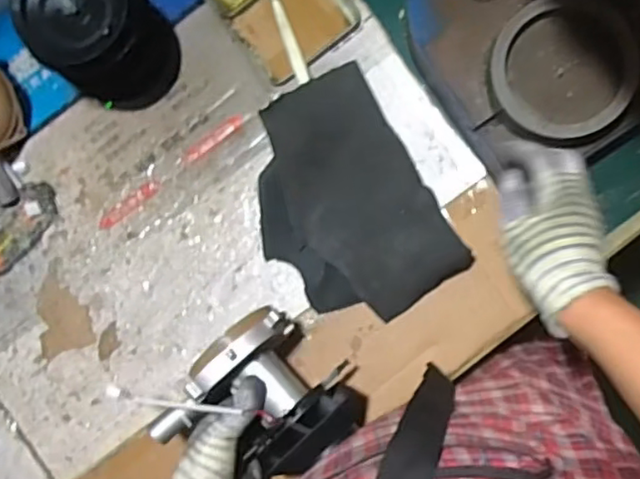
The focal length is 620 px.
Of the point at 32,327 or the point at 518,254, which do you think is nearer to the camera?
the point at 518,254

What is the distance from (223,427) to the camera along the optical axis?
0.514 metres

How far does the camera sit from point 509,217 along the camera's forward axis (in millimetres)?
487

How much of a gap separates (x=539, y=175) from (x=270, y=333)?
0.258 meters

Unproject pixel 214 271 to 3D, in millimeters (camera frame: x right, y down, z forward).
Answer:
(-107, 34, 645)

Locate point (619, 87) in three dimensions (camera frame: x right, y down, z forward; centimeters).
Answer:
(26.3, -13.3, 53.4)

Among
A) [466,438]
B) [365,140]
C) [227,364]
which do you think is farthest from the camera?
[365,140]

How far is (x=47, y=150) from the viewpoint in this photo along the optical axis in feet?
2.228

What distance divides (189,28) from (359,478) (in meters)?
0.500

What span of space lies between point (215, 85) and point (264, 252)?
184 mm

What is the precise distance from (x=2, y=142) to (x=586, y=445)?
1.979 ft

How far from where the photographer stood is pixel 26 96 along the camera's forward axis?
27.06 inches

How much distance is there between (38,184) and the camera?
67.5 cm

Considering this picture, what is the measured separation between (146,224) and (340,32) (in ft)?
0.923

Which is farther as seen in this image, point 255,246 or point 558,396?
point 255,246

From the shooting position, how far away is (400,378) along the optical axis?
60.8 cm

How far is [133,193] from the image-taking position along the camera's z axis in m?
0.664

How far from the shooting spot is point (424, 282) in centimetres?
58.7

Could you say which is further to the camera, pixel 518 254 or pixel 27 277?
pixel 27 277

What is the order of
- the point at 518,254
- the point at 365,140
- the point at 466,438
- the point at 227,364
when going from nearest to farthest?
the point at 466,438 → the point at 518,254 → the point at 227,364 → the point at 365,140

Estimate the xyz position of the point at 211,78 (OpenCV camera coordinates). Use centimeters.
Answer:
(-11.1, -16.7, 66.8)

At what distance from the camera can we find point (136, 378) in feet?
2.110

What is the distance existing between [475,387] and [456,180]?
20.9 centimetres
